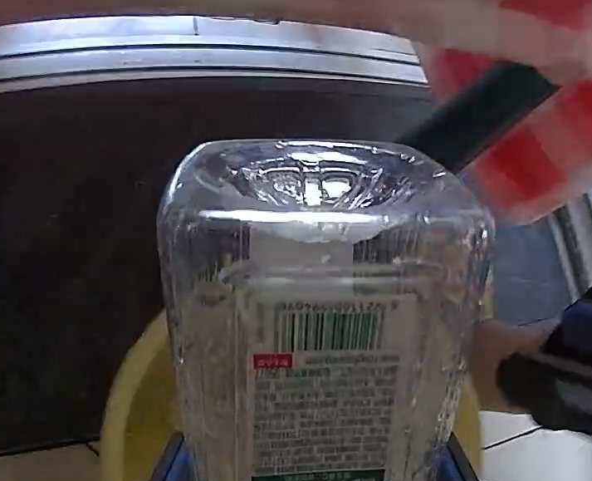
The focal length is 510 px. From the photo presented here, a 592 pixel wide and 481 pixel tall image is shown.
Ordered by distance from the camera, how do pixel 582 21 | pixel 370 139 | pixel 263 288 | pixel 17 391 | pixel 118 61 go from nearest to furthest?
pixel 263 288 → pixel 582 21 → pixel 17 391 → pixel 118 61 → pixel 370 139

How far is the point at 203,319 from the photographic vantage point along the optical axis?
7.9cm

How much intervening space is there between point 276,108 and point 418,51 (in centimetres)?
19.3

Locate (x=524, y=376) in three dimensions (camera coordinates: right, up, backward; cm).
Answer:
(6.8, -3.9, -13.7)

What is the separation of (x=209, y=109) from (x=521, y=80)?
363 mm

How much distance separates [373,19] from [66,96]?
455 mm

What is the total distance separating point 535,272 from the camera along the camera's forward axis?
2.227 feet

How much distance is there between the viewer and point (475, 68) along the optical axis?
16.16 inches

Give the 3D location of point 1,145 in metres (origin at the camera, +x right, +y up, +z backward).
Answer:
(-0.317, 0.112, -0.484)

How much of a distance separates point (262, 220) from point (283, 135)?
546 millimetres

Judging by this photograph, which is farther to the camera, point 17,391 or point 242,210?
point 17,391

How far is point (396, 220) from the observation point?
0.077 metres

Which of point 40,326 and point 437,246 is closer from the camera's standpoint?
point 437,246

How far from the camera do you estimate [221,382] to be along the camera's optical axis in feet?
0.271

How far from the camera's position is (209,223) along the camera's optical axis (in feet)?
0.244

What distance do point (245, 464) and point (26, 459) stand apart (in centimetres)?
42.1

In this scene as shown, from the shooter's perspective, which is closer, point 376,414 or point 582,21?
point 376,414

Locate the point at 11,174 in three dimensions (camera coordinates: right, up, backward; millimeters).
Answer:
(-299, 78, -479)

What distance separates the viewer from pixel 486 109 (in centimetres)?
37.2

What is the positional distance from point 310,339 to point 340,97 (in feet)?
2.025

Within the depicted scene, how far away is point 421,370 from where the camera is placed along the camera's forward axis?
8.3cm

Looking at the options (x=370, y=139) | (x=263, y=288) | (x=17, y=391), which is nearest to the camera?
(x=263, y=288)

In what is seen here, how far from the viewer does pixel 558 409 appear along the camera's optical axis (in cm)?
12.2
